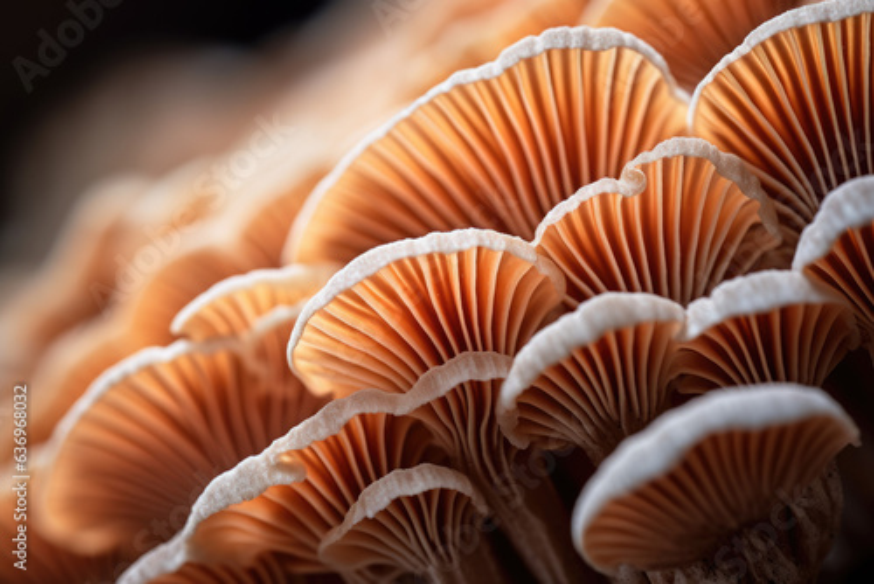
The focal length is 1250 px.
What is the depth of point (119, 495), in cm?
12.8
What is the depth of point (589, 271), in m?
0.110
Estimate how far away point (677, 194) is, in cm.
10.7
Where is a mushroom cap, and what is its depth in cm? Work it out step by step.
Position in the image: (495, 144)
Endpoints: (289, 242), (666, 70)
Apparent span = √((666 − 289)² + (242 − 70)²) = 414 px
Real span ≈ 3.8 cm
Depth = focal length × real span ÷ apparent span = 1250 × 3.8 ÷ 414 = 11.5 cm
